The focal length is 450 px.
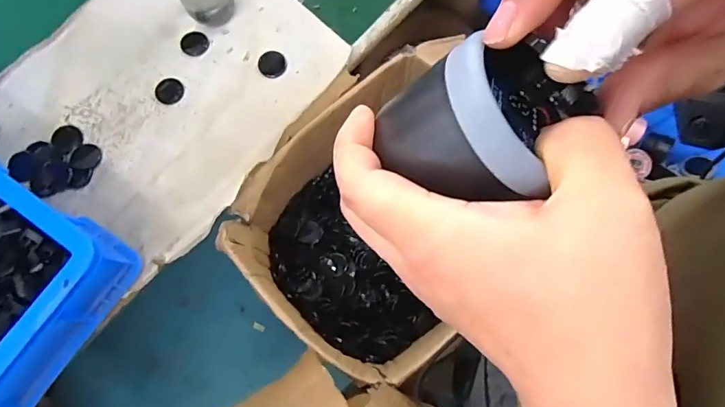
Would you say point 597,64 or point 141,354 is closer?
point 597,64

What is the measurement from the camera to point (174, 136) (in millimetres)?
593

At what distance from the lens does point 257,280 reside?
574 mm

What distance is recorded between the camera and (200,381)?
1.234m

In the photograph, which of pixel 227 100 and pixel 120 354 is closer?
pixel 227 100

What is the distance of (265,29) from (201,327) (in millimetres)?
922

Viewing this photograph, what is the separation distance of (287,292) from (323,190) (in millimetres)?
186

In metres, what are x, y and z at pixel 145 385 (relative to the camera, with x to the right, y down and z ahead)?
(-0.567, 0.474, 1.187)

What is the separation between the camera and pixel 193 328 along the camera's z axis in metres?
1.255

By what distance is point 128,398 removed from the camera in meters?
1.189

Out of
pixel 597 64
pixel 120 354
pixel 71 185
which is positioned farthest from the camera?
pixel 120 354

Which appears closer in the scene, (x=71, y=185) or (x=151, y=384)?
(x=71, y=185)

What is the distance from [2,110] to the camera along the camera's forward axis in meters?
0.601

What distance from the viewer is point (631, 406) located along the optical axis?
12.1 centimetres

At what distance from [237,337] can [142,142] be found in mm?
850

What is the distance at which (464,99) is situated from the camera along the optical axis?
5.24 inches

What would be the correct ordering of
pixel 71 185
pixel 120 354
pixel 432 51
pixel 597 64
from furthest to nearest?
pixel 120 354 > pixel 432 51 > pixel 71 185 > pixel 597 64

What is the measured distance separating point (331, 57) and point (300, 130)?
109 mm

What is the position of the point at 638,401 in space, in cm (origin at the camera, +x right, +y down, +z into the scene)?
(7.5, 5.3, 12.1)

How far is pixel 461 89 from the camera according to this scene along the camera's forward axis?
0.438ft

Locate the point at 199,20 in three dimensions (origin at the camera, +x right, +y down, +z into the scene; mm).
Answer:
(-227, -254, 625)

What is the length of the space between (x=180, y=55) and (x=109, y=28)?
0.354 feet

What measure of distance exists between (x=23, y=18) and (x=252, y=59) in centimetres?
39.9
